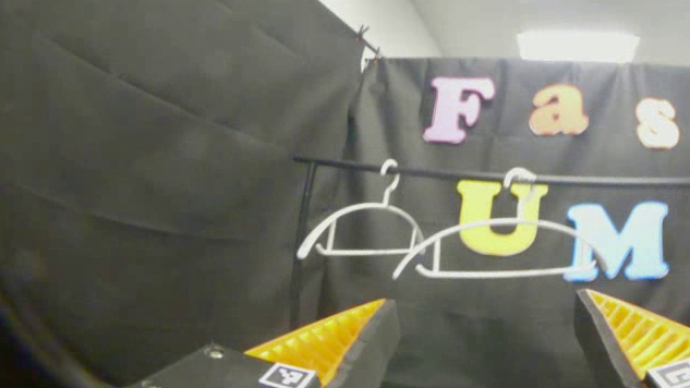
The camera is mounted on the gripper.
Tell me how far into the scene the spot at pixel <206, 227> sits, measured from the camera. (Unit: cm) 104.5 centimeters
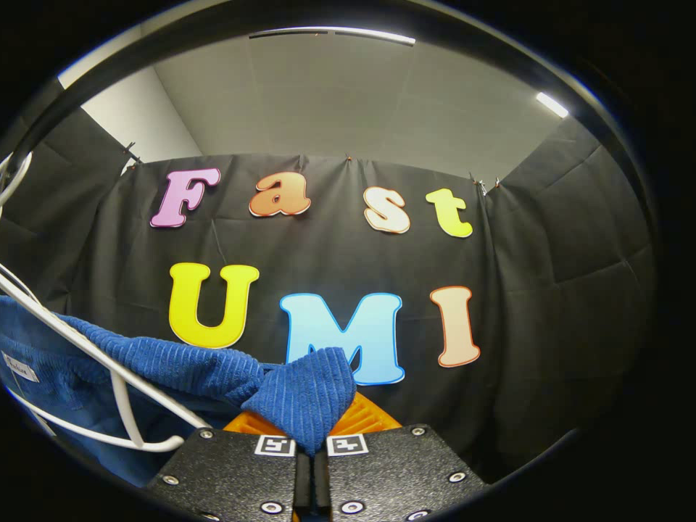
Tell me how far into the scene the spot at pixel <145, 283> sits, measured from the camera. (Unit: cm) 58.9 centimeters
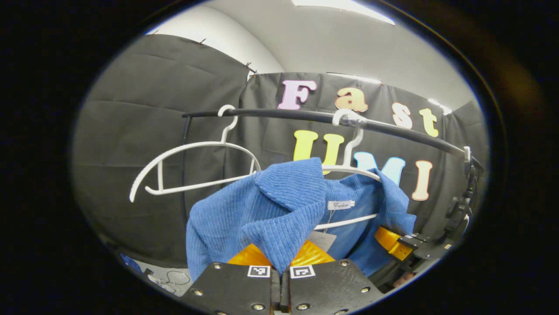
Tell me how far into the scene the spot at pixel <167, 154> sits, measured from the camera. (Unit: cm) 17.1 centimeters
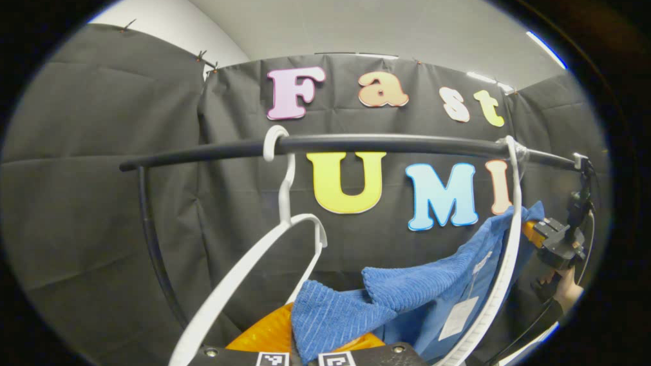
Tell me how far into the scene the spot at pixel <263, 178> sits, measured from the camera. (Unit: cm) 82.2 centimeters
